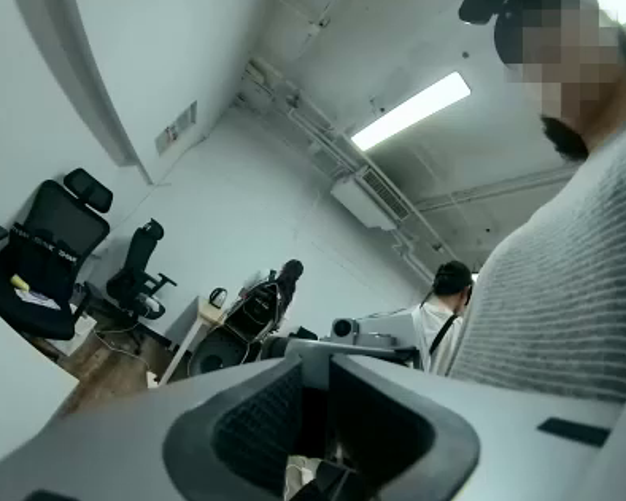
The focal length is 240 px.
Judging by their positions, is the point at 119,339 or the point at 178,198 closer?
the point at 119,339

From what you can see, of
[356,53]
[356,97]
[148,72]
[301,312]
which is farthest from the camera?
[301,312]

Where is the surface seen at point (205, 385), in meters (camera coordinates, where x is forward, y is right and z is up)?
(0.077, -0.039, -0.050)

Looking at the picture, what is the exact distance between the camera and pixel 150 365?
1846mm

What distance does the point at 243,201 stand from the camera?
277.8cm

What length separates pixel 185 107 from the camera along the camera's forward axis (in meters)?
1.723

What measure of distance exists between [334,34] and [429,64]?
33.59 inches

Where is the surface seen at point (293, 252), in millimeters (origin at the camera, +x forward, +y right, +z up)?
(3053, -254, -22)

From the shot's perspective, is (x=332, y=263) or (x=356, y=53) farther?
(x=332, y=263)

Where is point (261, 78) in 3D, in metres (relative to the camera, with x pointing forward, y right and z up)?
(2.218, -0.562, 1.866)

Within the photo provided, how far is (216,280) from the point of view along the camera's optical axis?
262.9cm

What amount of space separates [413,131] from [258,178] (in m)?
1.877

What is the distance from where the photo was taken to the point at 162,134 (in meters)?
1.721

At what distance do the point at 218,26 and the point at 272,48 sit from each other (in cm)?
87.2

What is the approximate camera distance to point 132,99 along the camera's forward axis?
1.067 m

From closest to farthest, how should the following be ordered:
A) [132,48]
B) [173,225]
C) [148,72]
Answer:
[132,48], [148,72], [173,225]

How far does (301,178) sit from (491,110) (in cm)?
229.6

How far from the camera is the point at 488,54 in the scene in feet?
4.036

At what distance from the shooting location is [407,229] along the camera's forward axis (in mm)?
3372

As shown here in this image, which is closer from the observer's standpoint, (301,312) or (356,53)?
(356,53)

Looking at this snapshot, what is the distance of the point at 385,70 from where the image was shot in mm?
1748

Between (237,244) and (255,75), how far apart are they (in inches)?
75.85

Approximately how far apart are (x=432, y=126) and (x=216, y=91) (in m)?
2.177
